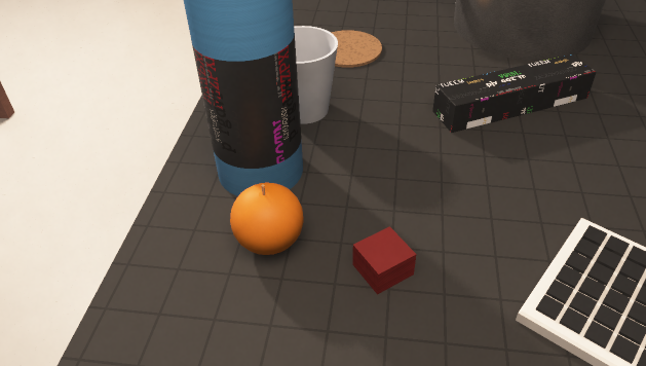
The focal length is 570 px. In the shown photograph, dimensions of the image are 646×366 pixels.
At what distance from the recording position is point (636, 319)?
42.9cm

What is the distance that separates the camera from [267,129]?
19.84 inches

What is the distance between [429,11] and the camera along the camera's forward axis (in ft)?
2.77

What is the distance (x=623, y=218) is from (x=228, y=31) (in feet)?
1.30

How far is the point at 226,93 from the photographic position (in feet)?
1.56

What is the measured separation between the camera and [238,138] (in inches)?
19.99

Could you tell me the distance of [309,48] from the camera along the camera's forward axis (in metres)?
0.65

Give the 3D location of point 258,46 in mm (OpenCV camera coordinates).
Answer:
(-52, -108, 448)

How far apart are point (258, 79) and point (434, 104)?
0.839ft

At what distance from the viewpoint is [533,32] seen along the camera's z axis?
2.322 feet

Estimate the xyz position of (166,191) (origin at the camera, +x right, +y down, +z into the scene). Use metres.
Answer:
(-0.156, 0.009, 0.570)

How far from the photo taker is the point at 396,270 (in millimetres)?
467

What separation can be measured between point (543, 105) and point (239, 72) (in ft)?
1.23

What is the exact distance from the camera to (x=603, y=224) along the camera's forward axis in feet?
1.71

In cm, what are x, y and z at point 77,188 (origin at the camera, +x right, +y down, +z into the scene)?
(-75.7, 1.7, 176.7)
